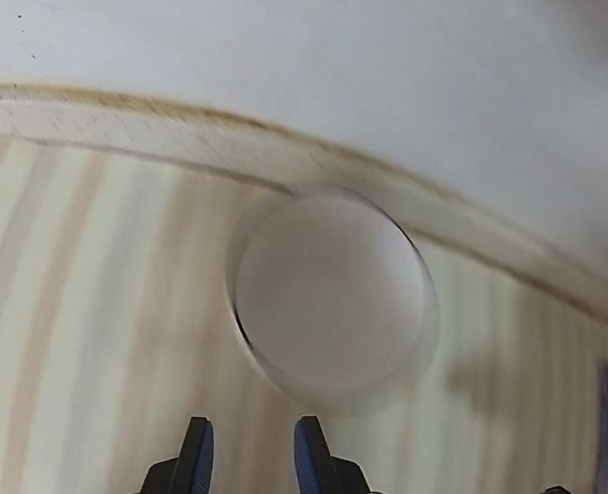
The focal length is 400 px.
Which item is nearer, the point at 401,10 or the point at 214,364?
the point at 401,10

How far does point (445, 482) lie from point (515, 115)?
0.247 m

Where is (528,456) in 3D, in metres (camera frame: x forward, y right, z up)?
(0.278, 0.209, -0.171)

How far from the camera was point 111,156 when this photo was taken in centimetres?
24.0

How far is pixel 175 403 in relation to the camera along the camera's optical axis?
199 millimetres

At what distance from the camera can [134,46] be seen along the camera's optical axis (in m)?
0.177

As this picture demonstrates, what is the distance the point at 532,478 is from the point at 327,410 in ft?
0.745

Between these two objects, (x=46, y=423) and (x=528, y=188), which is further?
(x=528, y=188)

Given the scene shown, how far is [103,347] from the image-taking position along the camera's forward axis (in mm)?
196

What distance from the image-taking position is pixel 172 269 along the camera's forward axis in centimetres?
22.7

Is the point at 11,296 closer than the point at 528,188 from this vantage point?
Yes

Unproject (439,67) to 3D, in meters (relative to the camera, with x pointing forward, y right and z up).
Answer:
(0.177, 0.069, 0.092)

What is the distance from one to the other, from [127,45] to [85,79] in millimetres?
41

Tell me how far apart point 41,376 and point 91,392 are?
0.031 m

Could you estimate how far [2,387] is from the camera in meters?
0.164

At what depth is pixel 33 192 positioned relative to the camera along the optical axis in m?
0.212

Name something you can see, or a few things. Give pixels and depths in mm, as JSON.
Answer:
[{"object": "white wall", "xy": [248, 13], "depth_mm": 161}, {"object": "plain white bowl", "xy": [332, 298], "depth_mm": 199}]

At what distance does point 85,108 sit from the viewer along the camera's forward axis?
20.4 centimetres
